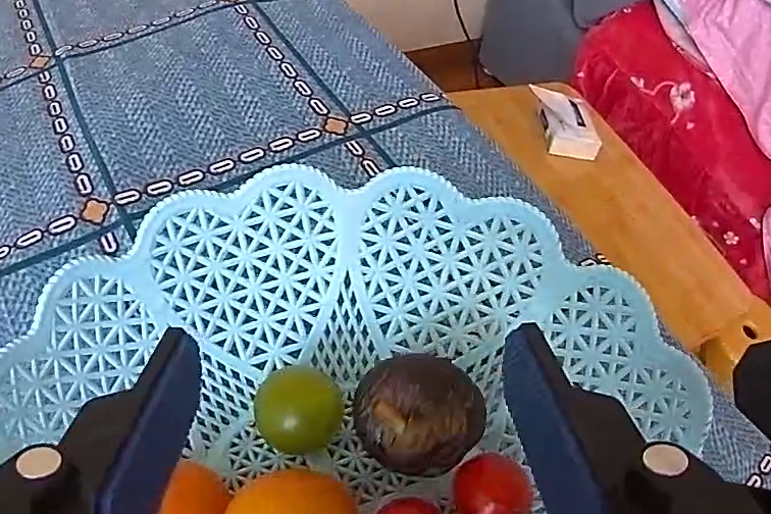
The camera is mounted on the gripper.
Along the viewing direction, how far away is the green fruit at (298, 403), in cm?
I'd estimate 18.6 cm.
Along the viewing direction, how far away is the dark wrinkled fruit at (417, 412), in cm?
I'd estimate 18.8 cm.
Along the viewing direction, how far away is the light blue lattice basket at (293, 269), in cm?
I'd estimate 22.1 cm.
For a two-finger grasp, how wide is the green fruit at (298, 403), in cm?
2.8 cm, roughly.
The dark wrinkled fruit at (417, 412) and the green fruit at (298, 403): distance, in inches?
1.5 in or so.
